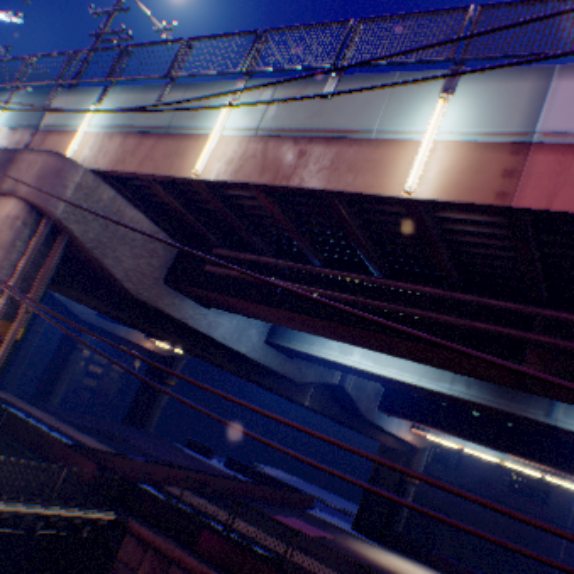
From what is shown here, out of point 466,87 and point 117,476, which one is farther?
point 117,476

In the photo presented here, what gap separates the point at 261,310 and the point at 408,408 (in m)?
16.0

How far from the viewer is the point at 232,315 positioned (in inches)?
748

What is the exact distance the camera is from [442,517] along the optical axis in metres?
2.86

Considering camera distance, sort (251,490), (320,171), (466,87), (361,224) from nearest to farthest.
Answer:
(466,87)
(320,171)
(361,224)
(251,490)

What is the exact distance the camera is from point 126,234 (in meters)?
15.3

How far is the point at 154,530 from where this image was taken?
1887 cm

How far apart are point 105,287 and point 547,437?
20.2 metres

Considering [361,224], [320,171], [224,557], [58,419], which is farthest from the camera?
[58,419]

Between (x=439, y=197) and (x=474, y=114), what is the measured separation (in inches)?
61.4

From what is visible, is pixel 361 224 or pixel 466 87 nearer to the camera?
pixel 466 87

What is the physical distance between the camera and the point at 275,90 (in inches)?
462

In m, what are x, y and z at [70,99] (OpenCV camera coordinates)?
(-6.12, -5.34, 16.45)

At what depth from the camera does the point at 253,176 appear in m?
11.0

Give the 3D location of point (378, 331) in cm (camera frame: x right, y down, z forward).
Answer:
(209, 100, 1201)

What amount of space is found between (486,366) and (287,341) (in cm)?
1000

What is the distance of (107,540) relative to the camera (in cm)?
1988

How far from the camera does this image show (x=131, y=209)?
15.3m

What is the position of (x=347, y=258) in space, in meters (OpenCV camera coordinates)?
(1.49, -0.67, 12.86)

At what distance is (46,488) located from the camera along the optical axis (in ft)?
63.9

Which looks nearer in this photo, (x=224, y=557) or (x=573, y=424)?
(x=573, y=424)

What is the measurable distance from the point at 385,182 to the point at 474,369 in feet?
16.5

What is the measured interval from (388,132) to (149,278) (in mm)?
8987
